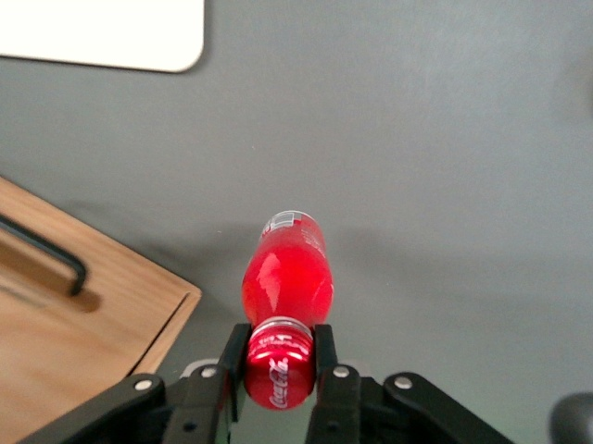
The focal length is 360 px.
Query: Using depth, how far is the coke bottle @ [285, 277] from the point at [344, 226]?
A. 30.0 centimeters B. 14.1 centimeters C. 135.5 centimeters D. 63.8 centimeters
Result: A. 30.0 centimeters
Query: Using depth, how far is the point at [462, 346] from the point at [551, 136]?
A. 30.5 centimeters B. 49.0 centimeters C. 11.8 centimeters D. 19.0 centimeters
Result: A. 30.5 centimeters
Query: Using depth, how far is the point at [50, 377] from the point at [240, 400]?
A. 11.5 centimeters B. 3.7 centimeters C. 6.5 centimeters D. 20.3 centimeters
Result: D. 20.3 centimeters
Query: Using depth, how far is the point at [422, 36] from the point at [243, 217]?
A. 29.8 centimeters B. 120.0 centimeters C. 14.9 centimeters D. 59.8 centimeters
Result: A. 29.8 centimeters
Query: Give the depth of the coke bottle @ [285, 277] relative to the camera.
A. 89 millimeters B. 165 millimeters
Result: B. 165 millimeters
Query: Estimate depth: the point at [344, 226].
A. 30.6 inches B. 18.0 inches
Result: B. 18.0 inches
